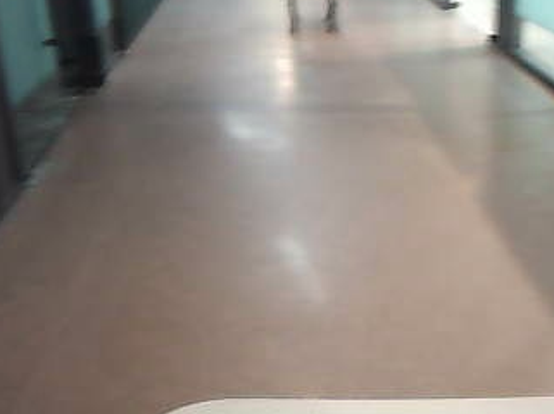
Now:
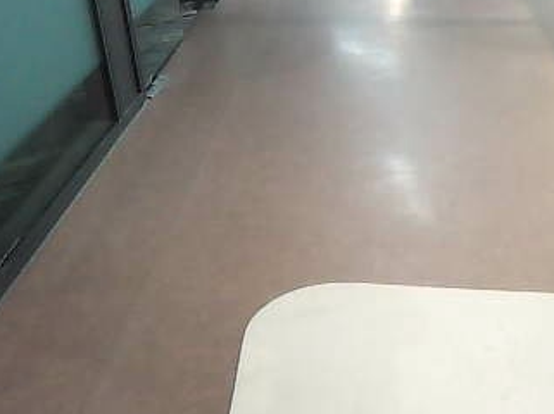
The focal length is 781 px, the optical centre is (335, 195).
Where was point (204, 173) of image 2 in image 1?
[89, 264]
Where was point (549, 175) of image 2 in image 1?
[433, 255]
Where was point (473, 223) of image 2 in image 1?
[363, 305]
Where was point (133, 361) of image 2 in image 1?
out of view
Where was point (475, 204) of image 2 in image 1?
[364, 286]
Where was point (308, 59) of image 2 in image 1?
[196, 145]
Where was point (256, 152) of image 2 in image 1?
[143, 241]
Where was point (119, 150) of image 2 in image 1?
out of view
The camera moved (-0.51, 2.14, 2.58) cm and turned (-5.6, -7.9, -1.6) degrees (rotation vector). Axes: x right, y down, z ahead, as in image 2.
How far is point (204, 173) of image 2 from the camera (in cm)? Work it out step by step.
In image 1: (89, 264)
Lens distortion: small
With the camera's turn undone = (89, 264) rotated by (5.6, 7.9, 1.6) degrees = (203, 181)
Disparity in y = 181 - 173 = 8 px, too small to triangulate
Estimated depth ≈ 228.8 cm
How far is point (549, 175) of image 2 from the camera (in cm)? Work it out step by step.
In image 1: (433, 255)
Lens distortion: small
With the camera's turn undone = (433, 255) rotated by (5.6, 7.9, 1.6) degrees = (544, 183)
Disparity in y = 183 - 175 = 8 px, too small to triangulate
Estimated depth ≈ 215.9 cm
